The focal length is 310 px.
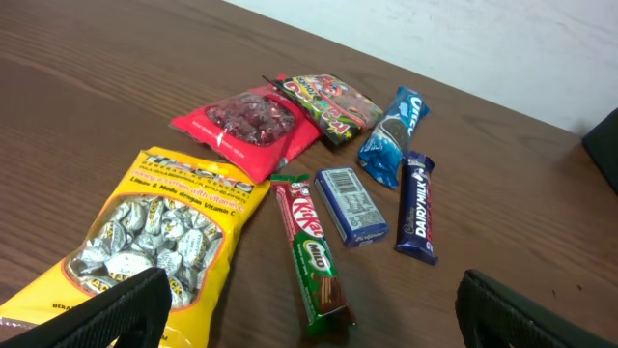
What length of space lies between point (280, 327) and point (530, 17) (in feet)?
1.97

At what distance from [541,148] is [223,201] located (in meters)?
0.51

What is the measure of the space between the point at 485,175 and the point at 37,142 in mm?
482

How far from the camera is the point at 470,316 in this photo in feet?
0.29

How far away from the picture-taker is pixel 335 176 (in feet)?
0.98

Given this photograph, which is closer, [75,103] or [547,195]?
[75,103]

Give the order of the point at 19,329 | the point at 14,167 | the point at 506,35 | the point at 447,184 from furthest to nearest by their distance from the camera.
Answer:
1. the point at 506,35
2. the point at 447,184
3. the point at 14,167
4. the point at 19,329

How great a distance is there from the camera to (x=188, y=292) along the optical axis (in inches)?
7.52

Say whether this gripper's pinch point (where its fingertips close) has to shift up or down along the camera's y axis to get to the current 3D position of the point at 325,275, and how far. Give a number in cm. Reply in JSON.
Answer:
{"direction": "down", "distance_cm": 4.0}

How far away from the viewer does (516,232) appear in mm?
345

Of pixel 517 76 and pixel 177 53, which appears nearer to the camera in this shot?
pixel 177 53

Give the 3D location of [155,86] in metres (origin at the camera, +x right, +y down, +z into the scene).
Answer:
(-0.177, -0.100, 0.356)

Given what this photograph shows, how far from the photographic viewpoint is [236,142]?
288 millimetres

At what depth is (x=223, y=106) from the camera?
315 mm

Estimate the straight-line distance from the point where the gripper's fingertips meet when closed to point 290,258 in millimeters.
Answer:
162

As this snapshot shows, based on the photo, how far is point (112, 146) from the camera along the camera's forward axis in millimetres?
282

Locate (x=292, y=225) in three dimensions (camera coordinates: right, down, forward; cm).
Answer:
(-1.6, 4.2, 25.8)

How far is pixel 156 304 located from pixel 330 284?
0.15 meters

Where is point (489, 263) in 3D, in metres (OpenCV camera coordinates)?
(0.174, 0.087, 0.304)

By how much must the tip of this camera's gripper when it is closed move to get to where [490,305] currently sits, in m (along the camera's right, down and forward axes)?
(0.046, -0.001, -0.017)

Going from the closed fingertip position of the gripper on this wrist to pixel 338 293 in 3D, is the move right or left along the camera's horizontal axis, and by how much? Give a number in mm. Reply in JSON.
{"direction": "right", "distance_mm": 20}

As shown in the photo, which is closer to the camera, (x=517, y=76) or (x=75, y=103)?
(x=75, y=103)

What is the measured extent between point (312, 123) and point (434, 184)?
16.0 centimetres

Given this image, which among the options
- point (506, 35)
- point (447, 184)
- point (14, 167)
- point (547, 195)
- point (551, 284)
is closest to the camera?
point (14, 167)

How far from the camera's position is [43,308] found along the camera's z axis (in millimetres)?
170

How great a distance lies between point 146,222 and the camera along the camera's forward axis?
215 millimetres

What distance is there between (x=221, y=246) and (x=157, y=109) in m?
0.19
